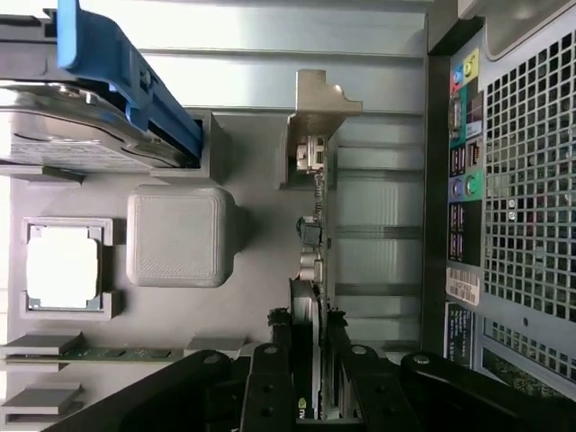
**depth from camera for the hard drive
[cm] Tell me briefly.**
Estimated at 12.4 centimeters.

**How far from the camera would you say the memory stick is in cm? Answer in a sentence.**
It's roughly 21.8 centimeters from the lens.

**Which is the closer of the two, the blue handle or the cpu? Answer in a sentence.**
The nearer one is the blue handle.

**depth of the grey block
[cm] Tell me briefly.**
9.6 centimeters or so.

